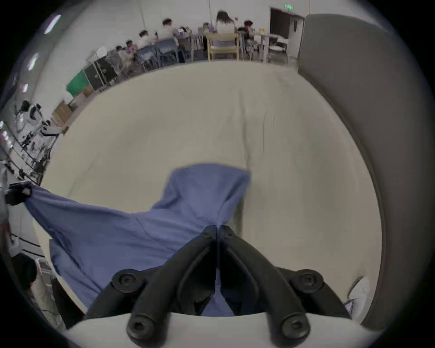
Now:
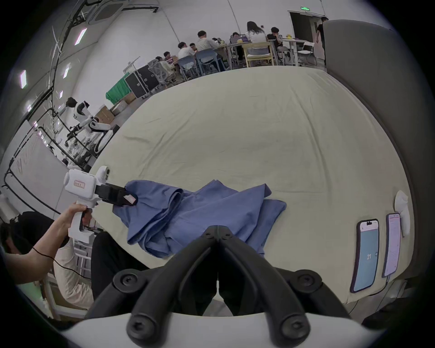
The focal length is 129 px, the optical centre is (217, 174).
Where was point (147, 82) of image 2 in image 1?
[105, 72]
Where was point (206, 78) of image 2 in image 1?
[147, 76]
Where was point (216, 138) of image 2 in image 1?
[112, 199]
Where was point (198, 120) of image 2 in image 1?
[104, 156]
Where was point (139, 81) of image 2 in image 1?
[98, 73]
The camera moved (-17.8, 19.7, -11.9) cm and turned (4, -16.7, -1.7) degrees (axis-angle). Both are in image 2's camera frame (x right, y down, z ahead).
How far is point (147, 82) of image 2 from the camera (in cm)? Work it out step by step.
In image 1: (105, 72)
Lens distortion: too large to triangulate
Depth ≈ 383.1 cm
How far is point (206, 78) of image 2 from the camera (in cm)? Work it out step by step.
In image 1: (147, 76)
Lens distortion: too large to triangulate
Depth ≈ 101.0 cm
